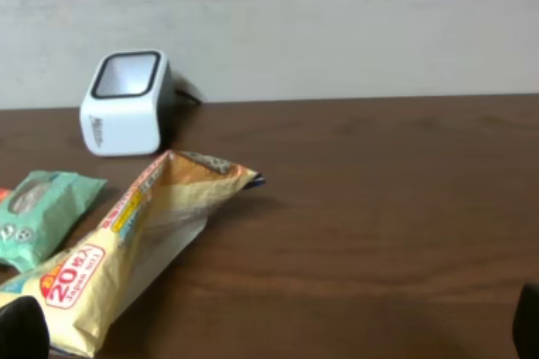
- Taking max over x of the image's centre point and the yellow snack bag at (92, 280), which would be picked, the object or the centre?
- the centre
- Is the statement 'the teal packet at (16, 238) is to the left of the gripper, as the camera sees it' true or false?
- true
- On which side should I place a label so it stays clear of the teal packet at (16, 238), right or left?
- right
